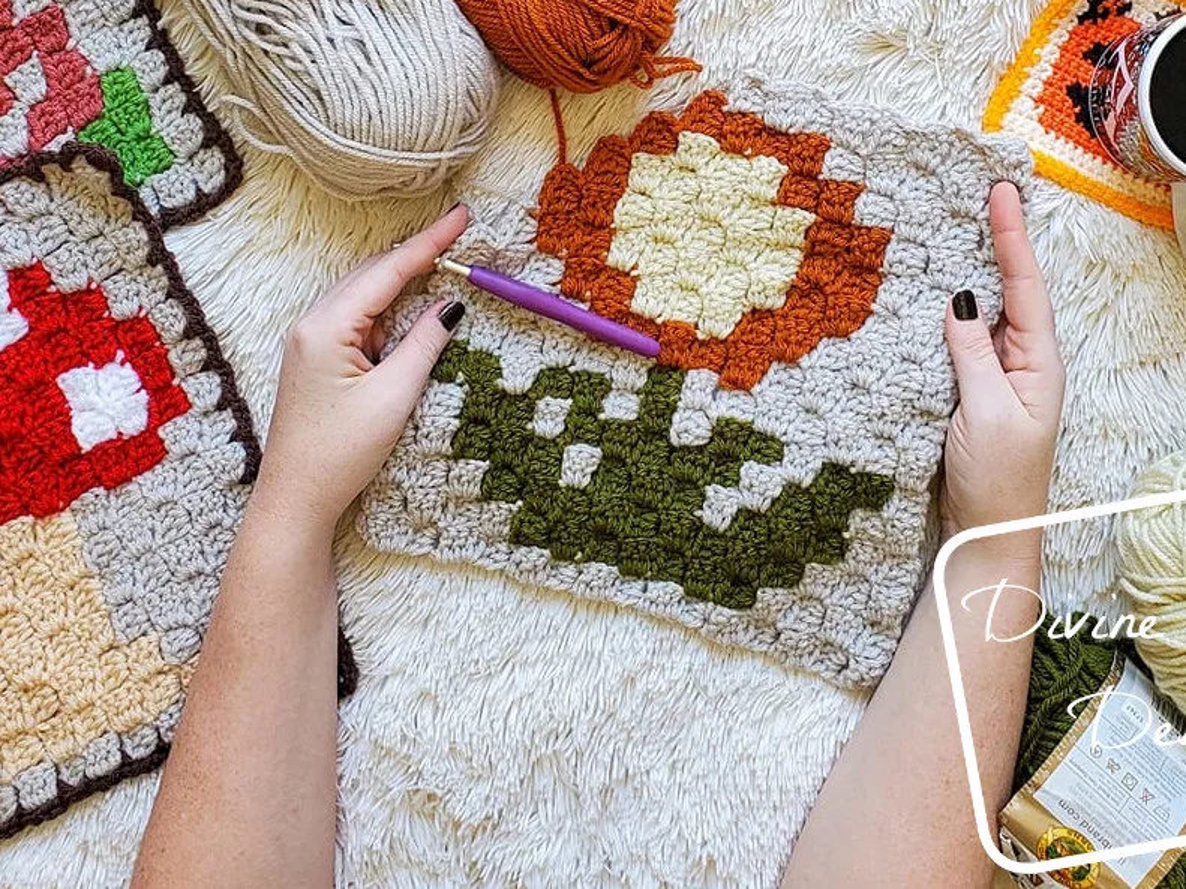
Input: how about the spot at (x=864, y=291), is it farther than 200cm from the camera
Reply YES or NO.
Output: NO
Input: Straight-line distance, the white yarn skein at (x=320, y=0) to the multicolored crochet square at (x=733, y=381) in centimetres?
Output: 27.0cm
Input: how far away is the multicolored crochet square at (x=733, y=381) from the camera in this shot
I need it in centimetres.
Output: 94.0cm
